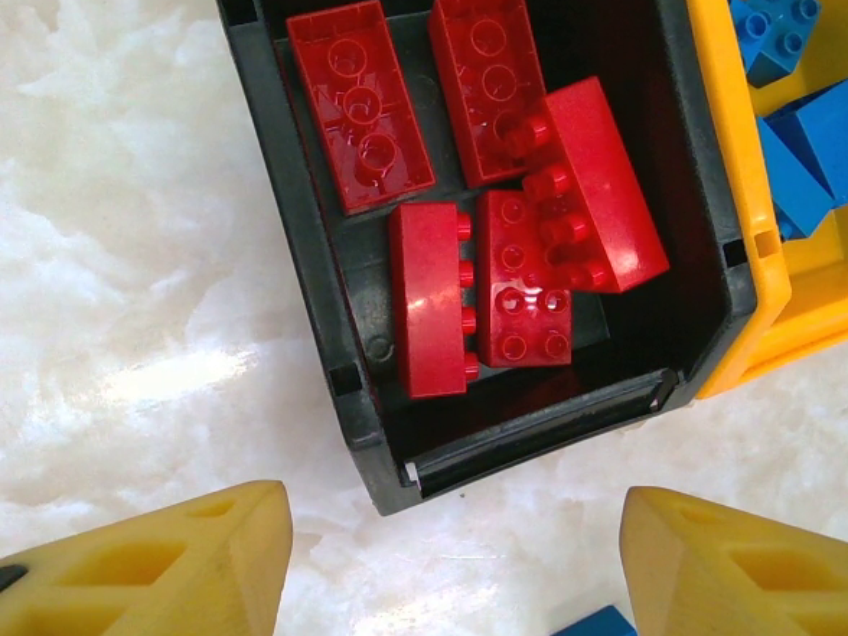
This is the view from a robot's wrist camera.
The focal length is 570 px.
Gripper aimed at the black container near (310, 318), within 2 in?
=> Yes.
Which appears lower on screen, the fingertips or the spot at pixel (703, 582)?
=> The spot at pixel (703, 582).
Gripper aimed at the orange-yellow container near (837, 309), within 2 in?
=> No.
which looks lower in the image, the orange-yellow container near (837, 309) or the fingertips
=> The fingertips.
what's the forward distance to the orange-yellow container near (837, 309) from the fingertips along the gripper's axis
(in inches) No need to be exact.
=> 5 in.
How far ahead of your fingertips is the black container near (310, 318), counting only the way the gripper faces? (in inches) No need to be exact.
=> 2 in.
